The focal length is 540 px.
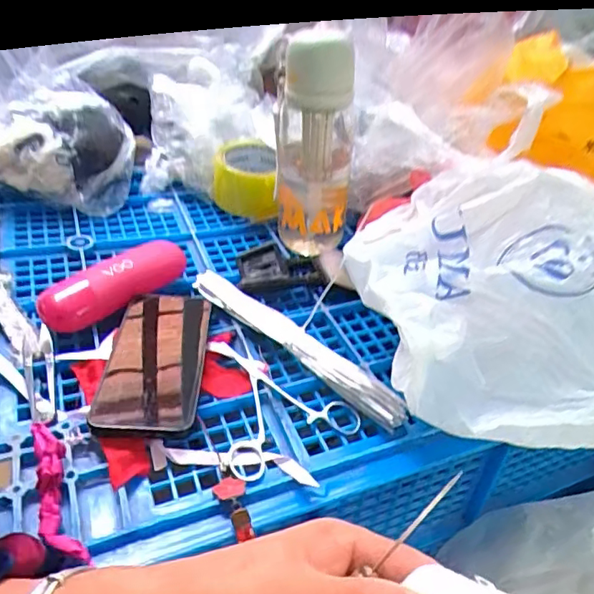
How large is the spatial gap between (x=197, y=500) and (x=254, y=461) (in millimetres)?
50

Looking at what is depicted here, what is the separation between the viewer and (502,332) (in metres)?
0.431

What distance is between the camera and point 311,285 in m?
0.587

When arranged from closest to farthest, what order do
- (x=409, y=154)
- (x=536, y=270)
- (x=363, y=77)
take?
(x=536, y=270) → (x=409, y=154) → (x=363, y=77)

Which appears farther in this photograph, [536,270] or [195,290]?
[195,290]

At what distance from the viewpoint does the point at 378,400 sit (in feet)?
1.416

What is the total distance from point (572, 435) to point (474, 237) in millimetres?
173

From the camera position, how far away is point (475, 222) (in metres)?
0.460

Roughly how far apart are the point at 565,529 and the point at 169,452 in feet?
1.107

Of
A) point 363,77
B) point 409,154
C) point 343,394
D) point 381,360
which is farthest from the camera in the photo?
point 363,77

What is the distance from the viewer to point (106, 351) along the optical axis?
0.470 metres

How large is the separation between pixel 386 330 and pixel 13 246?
413 mm

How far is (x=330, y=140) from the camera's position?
584 mm

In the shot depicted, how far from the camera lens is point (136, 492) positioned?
0.382 m

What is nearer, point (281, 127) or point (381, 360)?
point (381, 360)

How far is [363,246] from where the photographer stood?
48.4 centimetres

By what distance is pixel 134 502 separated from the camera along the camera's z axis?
0.376 meters

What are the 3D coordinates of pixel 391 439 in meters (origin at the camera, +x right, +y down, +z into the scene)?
(0.074, 0.111, 0.423)

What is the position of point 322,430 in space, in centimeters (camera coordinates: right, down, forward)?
(2.1, 10.9, 44.1)

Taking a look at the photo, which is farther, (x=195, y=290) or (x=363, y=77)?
(x=363, y=77)

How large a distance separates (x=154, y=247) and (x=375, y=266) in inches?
10.06

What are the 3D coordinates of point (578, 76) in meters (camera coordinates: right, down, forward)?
(0.302, -0.237, 0.580)

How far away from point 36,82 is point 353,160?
0.366 meters
